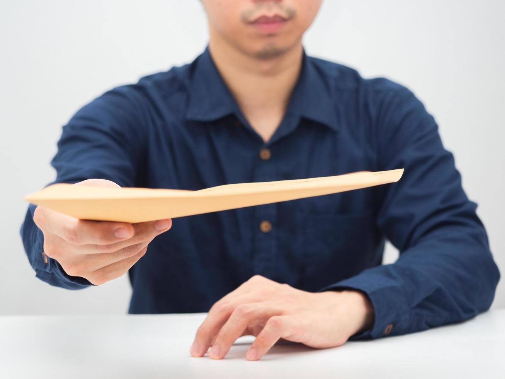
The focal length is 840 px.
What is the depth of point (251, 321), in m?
0.83
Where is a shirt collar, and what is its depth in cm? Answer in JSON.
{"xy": [225, 103], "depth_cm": 114.5}
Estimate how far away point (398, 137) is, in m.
1.15
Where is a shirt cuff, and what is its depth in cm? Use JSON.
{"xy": [380, 302], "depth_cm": 88.7}
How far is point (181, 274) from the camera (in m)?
1.14
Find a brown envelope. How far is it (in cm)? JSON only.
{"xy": [194, 202], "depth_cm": 64.4}
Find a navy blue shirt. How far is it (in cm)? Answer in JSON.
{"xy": [304, 229], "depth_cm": 113.8}
